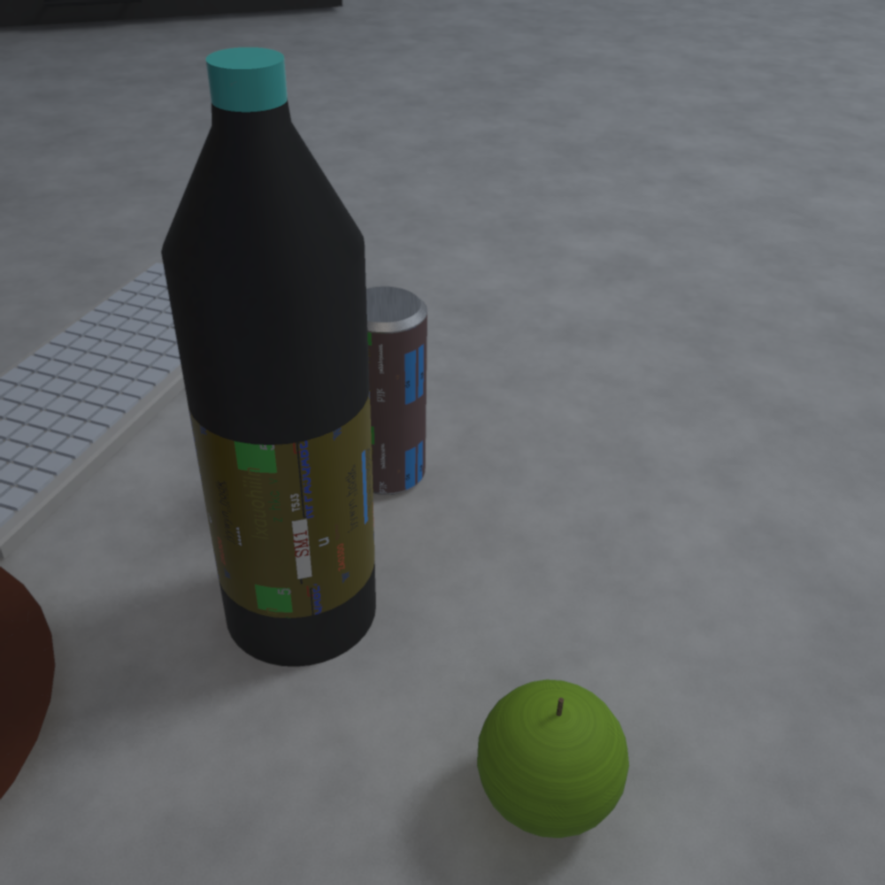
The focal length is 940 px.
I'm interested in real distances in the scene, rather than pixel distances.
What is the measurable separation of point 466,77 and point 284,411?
111.0 cm

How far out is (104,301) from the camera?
80.2 centimetres

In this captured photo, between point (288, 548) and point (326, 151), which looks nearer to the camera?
point (288, 548)

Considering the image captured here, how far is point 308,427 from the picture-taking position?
42.4 centimetres

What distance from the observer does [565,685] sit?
0.439 metres

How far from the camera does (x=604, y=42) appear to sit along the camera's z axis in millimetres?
1558

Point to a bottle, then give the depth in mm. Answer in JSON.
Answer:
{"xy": [275, 372], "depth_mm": 401}

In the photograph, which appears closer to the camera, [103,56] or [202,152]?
[202,152]

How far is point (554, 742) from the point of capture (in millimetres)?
410

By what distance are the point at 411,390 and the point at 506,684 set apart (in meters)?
0.188

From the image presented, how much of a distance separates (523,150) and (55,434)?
714 mm

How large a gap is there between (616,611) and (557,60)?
1.148m

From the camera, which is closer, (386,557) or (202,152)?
(202,152)

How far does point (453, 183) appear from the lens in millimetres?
1066

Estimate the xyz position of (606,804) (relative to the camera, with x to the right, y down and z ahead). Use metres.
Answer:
(0.073, 0.160, 0.415)

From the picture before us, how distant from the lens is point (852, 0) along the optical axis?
183.8 cm

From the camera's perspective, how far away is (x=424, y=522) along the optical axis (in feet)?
2.016

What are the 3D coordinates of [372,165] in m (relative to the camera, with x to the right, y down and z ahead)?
(-0.083, -0.325, 1.104)
